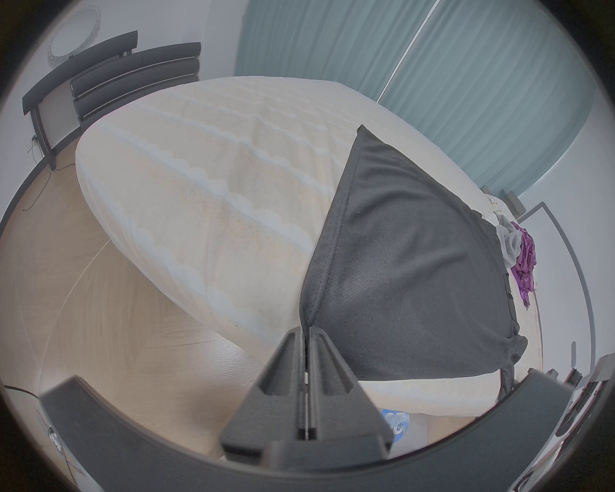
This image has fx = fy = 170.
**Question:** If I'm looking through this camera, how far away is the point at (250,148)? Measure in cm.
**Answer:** Roughly 17.7 cm.

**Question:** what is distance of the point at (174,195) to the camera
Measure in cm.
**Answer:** Roughly 12.1 cm.

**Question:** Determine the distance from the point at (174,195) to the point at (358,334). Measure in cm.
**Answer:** Roughly 19.9 cm.

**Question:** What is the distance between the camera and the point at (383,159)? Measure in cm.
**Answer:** Roughly 27.3 cm.

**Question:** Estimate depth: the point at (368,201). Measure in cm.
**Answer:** Roughly 19.2 cm.

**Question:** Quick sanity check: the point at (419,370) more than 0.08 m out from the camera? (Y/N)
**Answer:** Y.

